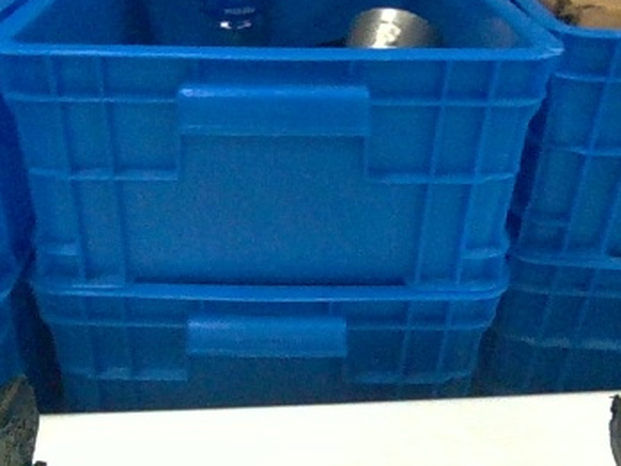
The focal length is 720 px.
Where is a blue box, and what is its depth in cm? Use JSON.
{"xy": [298, 161], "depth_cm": 40.9}
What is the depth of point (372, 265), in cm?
45.0
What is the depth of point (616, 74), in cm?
42.5
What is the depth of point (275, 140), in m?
0.401
